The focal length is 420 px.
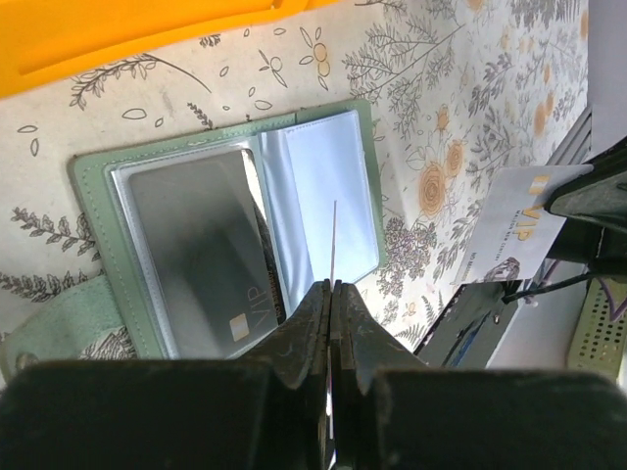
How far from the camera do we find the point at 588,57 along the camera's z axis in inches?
24.44

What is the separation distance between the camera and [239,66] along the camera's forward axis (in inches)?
7.26

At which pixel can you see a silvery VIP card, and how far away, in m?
[202, 255], 0.173 m

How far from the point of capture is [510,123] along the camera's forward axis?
418 millimetres

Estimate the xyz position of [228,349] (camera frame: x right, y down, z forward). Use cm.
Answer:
(-3.7, 5.0, 18.8)

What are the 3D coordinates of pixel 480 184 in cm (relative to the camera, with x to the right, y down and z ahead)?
(15.5, -4.7, 38.1)

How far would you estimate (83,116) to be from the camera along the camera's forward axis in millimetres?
145

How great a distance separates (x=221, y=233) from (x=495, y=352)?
0.395 meters

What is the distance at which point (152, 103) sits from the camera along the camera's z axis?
0.160m

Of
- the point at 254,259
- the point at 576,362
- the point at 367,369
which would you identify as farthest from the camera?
the point at 576,362

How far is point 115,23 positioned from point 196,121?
6.1 centimetres

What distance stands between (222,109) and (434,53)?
18.6 cm

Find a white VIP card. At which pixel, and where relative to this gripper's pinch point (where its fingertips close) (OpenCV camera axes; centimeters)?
(518,230), offset (10.7, -2.3, 7.9)

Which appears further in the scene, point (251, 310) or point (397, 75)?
point (397, 75)

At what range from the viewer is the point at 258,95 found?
0.635ft

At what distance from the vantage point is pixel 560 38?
0.502 meters

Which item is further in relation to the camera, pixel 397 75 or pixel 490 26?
pixel 490 26

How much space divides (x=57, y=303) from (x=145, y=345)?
35mm

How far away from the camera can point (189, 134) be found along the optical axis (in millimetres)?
172
